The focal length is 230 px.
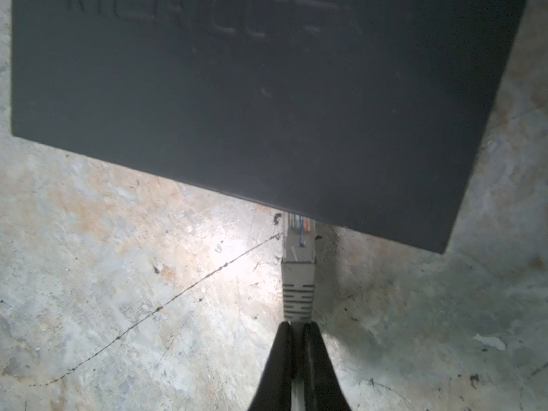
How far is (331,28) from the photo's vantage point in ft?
0.20

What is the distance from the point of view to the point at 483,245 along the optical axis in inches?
3.09

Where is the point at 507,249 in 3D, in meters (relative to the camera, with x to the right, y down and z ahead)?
(0.085, 0.015, 0.076)

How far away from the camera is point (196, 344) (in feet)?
0.40

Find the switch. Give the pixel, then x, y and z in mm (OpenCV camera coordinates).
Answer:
[243,106], at (-9, -28, 72)

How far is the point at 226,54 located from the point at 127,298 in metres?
0.12

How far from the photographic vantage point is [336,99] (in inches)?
2.52

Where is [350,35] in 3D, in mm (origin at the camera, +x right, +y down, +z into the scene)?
(21, -43, 60)

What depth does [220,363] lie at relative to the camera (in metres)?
0.12

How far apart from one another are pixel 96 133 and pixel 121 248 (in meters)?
0.06

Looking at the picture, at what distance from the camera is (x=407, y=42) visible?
0.06 meters

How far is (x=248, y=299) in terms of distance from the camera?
109 mm

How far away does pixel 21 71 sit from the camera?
0.10m

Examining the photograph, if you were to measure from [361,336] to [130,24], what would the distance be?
13.7 cm

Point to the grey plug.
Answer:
[299,245]

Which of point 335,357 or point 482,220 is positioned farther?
point 335,357

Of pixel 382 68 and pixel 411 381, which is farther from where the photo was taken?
pixel 411 381

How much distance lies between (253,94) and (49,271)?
0.15m

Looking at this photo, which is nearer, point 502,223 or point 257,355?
point 502,223
